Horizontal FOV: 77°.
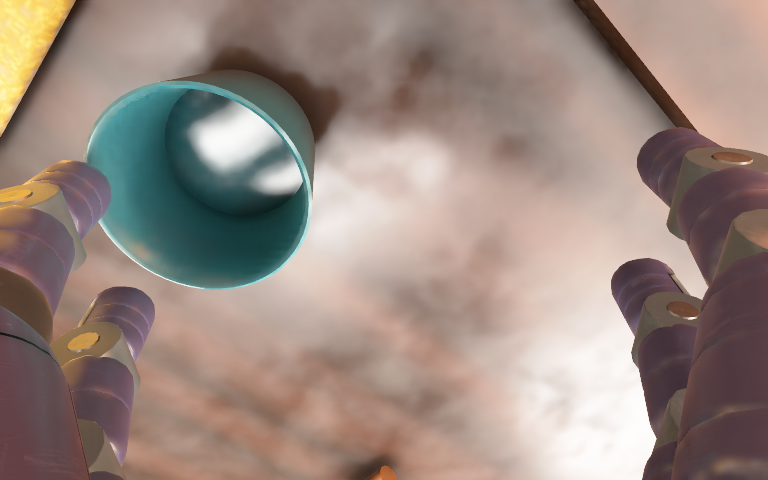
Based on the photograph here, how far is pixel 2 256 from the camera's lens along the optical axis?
88 millimetres

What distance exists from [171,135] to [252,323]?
0.10m

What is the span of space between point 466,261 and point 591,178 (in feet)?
0.22

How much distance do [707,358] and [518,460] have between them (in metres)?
0.27

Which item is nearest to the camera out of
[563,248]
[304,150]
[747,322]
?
[747,322]

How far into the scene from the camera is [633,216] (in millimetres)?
218

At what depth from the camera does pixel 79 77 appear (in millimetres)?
185

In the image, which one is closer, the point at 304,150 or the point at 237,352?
the point at 304,150

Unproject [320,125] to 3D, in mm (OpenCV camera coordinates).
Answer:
(-26, -47, 196)

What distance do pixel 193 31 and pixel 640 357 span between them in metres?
0.18

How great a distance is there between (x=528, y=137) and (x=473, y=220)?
0.141 feet

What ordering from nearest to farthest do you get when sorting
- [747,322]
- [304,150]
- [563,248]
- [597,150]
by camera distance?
[747,322] < [304,150] < [597,150] < [563,248]

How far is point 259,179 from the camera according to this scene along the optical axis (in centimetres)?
19.6

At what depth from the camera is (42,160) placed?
0.657 feet

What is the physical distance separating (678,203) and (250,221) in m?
0.15

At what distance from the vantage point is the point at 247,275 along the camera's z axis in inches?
6.59

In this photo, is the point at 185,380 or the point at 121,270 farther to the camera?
the point at 185,380

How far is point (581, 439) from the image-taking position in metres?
0.29

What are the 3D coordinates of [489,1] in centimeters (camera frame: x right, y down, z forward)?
(3.9, -8.7, 17.5)

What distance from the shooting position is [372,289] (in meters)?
0.23

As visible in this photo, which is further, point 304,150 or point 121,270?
point 121,270

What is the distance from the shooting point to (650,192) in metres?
0.21

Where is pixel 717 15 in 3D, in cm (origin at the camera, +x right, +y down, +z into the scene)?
(11.2, -7.5, 16.1)
